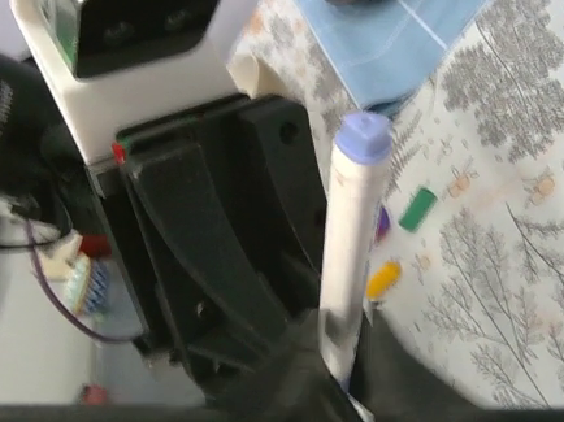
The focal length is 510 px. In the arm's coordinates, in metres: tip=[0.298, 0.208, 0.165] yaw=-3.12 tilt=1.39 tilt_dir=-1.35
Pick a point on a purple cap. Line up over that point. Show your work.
Purple cap: pixel (364, 138)
Spot straight below the gripper: (347, 320)
Error right in the image ≈ 0.044 m
Error up in the image ≈ 0.022 m
Image right, in the arm's axes = (cos(yaw), sin(yaw)) = (cos(-3.12), sin(-3.12)) = (-1.000, -0.022)
Image up, in the arm's axes = (-sin(yaw), cos(yaw)) = (0.022, -1.000)
Move = error right × image right + error up × image up = 0.044 × (-1.000, -0.022) + 0.022 × (0.022, -1.000) = (-0.044, -0.023) m
New position = tip + move = (0.298, 0.208) + (-0.044, -0.023) = (0.254, 0.185) m
Distance to move = √((-0.044)² + (-0.023)²) = 0.050 m
Lined up before moving (within 0.02 m)? 0.050 ≥ 0.02, so no
